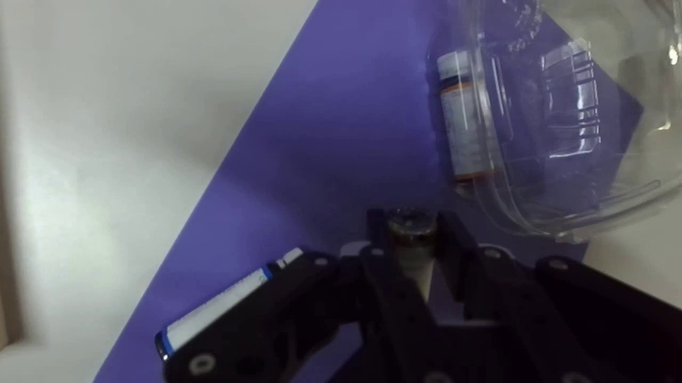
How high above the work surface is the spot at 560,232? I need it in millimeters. It's 16 mm up.
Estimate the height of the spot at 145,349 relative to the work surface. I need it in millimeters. Its height is 0 mm.
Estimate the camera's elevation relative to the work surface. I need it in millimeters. The camera is at 215 mm.
